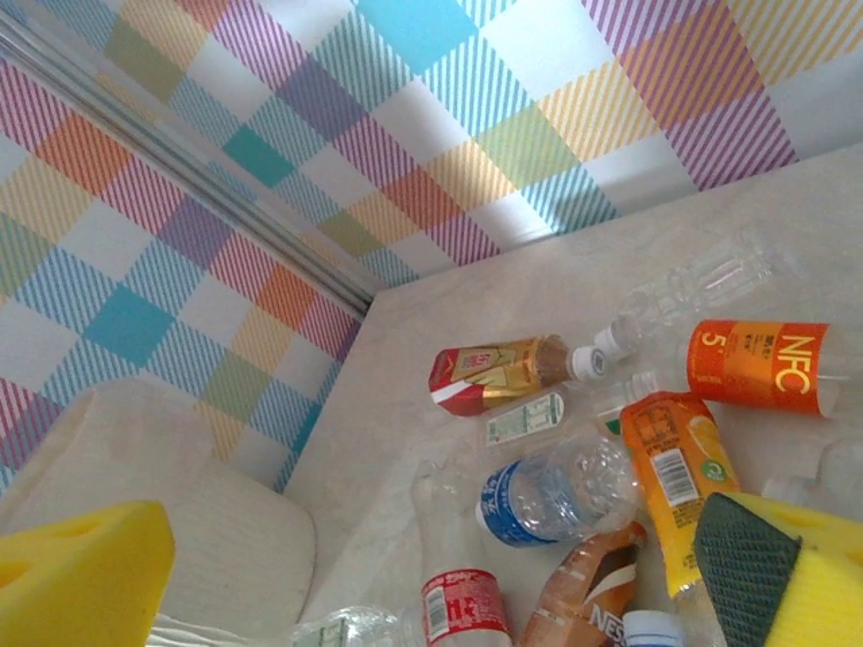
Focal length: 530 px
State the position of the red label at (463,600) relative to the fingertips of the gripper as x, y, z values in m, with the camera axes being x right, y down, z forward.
[0.027, 0.168, 0.296]

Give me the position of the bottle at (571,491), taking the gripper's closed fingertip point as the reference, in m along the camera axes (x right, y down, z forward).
[0.092, 0.071, 0.246]

